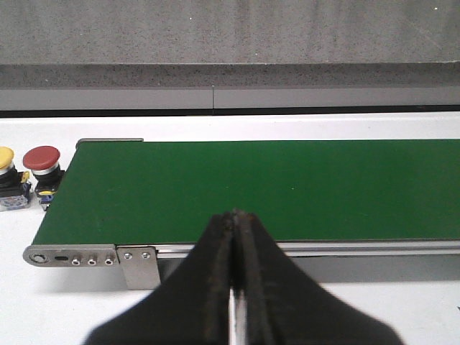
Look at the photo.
**How much is the width of the red button @ (42, 157), in centimeters? No need to be exact. Answer in JSON.**
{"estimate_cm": 4}

**What is the true 3D distance from the red button @ (42, 157) to the yellow cap @ (7, 154), in centimeters? No need to be exact. Answer in JSON.**
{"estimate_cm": 4}

